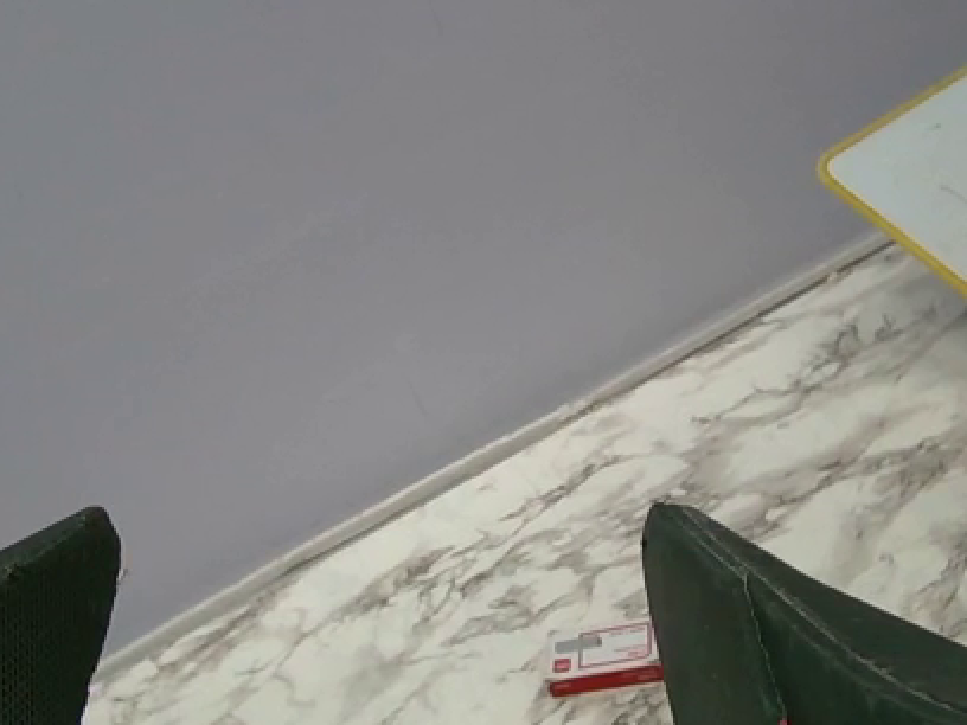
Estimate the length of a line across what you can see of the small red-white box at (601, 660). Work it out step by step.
Real span: about 3.4 cm
Endpoints: (597, 630), (606, 688)
Span in the image = sqrt((606 - 597)^2 + (688 - 630)^2) = 59 px
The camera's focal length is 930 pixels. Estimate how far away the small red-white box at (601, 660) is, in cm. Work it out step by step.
Depth = focal length * real span / span in the image = 930 * 3.4 / 59 = 53.6 cm
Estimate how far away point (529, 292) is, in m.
0.763
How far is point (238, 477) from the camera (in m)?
0.759
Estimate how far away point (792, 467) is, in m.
0.611
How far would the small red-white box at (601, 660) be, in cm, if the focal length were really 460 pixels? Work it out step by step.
Depth = focal length * real span / span in the image = 460 * 3.4 / 59 = 26.5 cm
